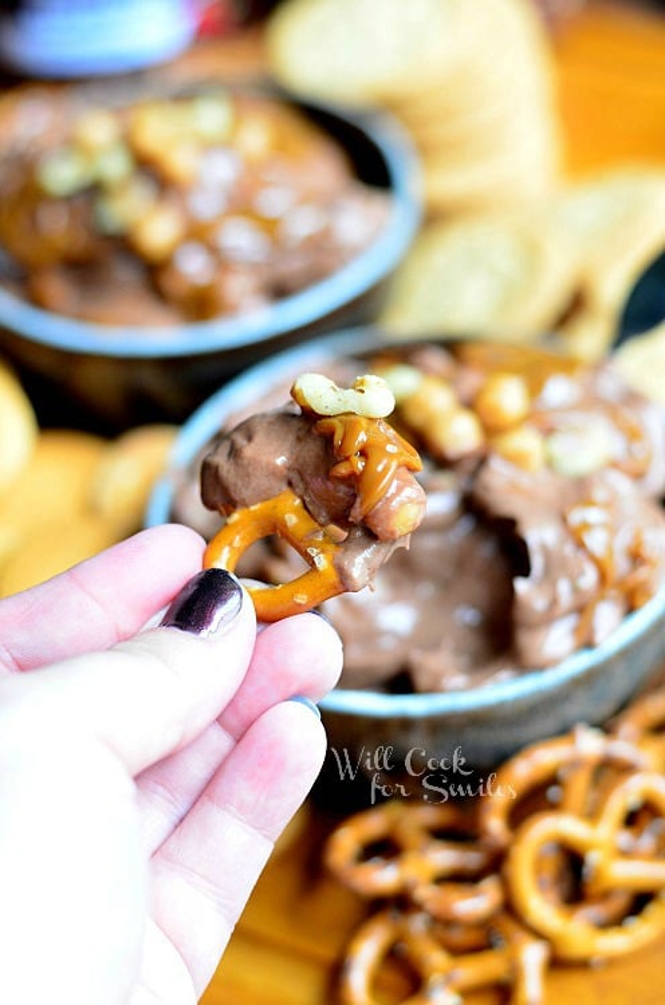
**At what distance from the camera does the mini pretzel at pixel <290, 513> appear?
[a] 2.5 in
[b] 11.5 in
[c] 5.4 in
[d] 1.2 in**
b

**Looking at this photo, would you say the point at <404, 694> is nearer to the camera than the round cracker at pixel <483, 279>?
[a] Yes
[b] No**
a

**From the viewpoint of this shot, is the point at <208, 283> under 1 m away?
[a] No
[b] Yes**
b

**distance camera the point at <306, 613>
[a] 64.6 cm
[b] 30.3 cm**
b

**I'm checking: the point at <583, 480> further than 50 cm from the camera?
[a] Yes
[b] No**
b

